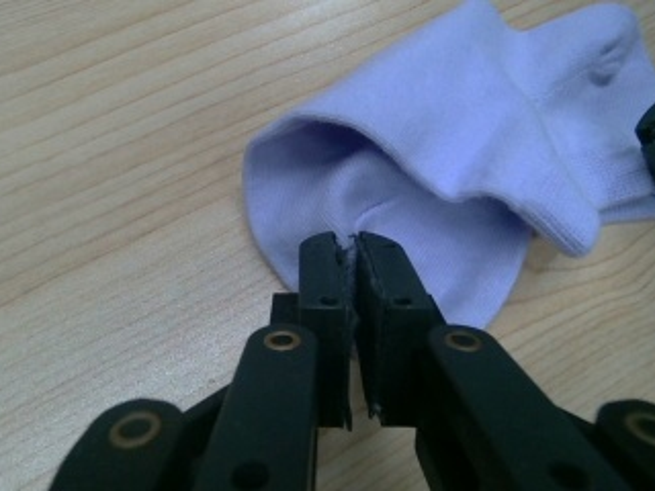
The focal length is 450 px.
How far is the point at column 293, row 332 to the sock at column 482, row 123, in centimetres? Just the number.
Answer: 6.6
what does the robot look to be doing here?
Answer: It seems to be gripping or handling a piece of lavender fabric, maybe to fold or flatten it.
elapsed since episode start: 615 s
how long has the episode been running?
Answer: It's been running for 615 s.
closest to cam between the point at column 293, row 332 and the sock at column 482, row 123?
Answer: point at column 293, row 332
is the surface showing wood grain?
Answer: Yes, it is.
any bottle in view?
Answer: No, there's no bottle in view.
